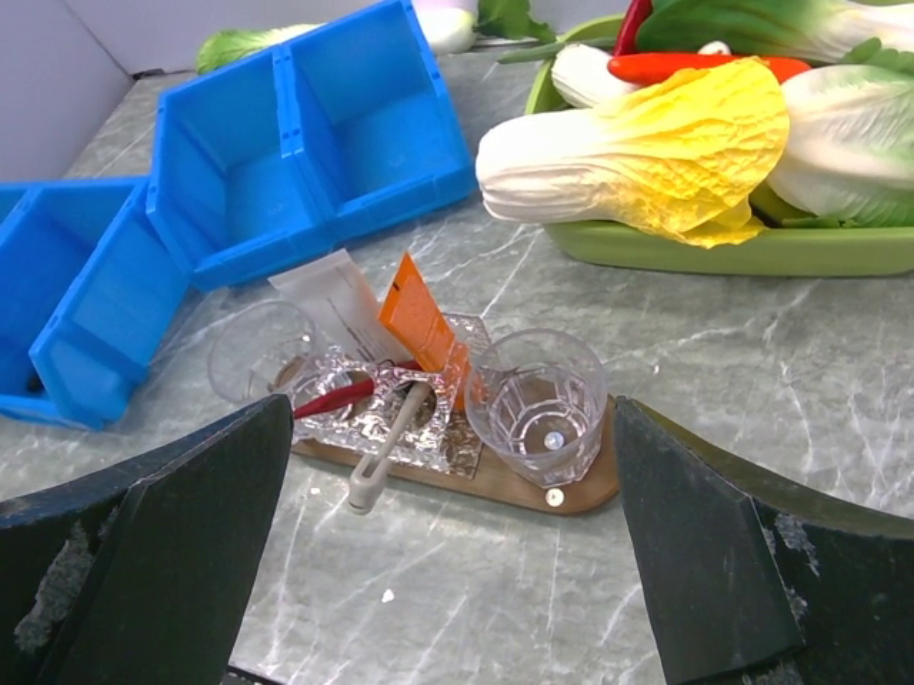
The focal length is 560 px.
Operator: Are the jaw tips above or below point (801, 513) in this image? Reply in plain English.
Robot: The jaw tips appear above point (801, 513) in the image.
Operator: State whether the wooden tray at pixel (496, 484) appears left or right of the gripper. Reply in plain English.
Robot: Going by the photo, right.
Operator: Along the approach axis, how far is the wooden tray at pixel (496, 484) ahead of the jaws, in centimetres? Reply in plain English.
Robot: Roughly 9.5 centimeters.
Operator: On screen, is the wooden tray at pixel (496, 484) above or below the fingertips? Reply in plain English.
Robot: In the picture, the wooden tray at pixel (496, 484) is below the fingertips.
